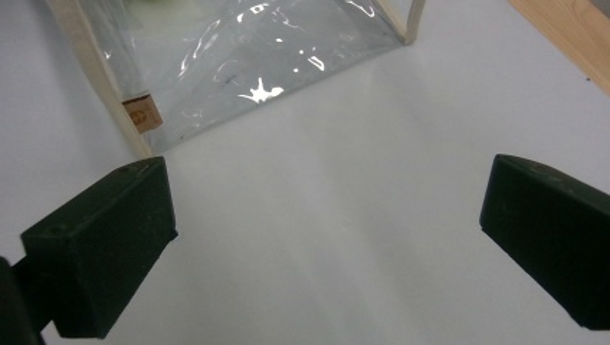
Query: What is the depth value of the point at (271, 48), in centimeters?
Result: approx. 27.1 cm
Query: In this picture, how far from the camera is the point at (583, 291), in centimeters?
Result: approx. 6.4 cm
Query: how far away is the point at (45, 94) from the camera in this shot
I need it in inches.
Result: approx. 10.1 in
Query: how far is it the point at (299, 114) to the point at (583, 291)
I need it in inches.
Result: approx. 8.3 in
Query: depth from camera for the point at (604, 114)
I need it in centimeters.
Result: approx. 25.5 cm
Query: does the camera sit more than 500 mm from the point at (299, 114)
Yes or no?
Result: no
